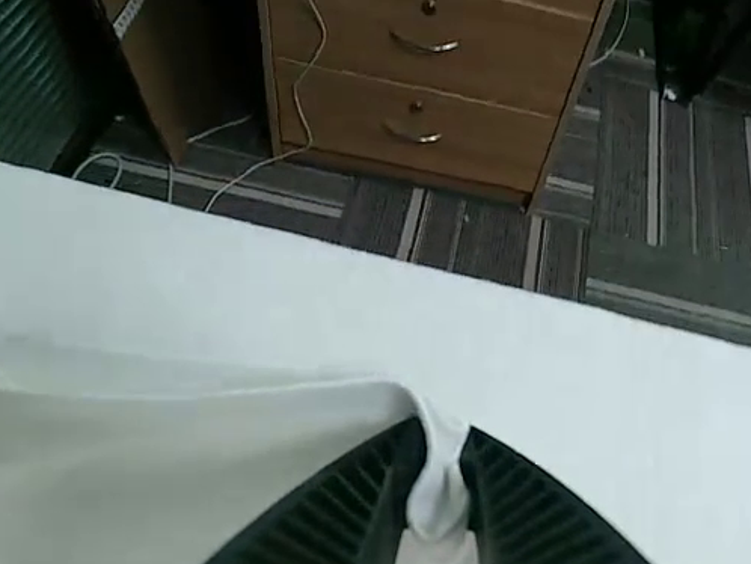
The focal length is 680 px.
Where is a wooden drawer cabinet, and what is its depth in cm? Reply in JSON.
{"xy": [418, 73], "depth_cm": 122.8}
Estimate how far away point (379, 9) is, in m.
1.127
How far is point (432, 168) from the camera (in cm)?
141.8
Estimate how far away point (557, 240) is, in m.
1.404
